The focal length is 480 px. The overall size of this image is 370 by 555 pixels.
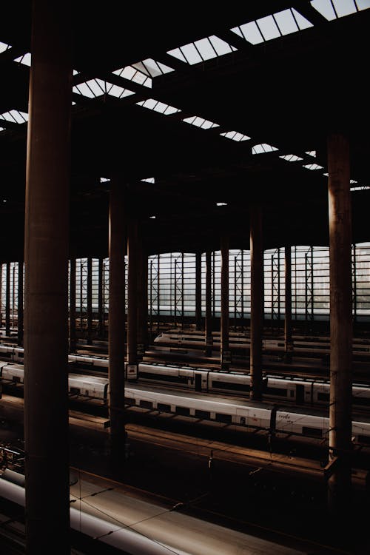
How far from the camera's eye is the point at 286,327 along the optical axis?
41719mm

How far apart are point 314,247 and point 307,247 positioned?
91 cm

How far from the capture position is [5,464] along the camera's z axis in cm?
1345

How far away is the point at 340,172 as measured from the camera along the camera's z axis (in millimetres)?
15562

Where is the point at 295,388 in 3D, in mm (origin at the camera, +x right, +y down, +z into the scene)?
(5793, 5831, 25375)

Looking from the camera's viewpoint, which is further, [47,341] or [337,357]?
[337,357]

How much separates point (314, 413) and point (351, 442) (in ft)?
15.1

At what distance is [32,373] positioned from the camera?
6.55 meters

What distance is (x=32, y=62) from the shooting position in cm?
657

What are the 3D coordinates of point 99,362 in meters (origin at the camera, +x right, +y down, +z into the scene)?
(-5.99, 5.94, 33.97)

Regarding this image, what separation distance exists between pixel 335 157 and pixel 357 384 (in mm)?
13186

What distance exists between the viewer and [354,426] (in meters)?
18.6

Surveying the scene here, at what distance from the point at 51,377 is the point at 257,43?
9.99 m

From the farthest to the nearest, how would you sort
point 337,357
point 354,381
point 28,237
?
point 354,381 > point 337,357 > point 28,237

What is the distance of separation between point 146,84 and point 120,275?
836 cm

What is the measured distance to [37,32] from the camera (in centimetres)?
657

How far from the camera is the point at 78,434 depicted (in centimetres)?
2467

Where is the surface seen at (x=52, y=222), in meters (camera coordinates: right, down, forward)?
(-1.79, -0.74, 6.52)

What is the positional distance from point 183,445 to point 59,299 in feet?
58.3

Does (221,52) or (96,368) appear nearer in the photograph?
(221,52)

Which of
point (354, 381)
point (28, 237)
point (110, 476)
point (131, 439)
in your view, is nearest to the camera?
point (28, 237)

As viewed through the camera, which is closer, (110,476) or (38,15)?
(38,15)

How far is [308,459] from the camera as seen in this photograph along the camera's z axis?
813 inches
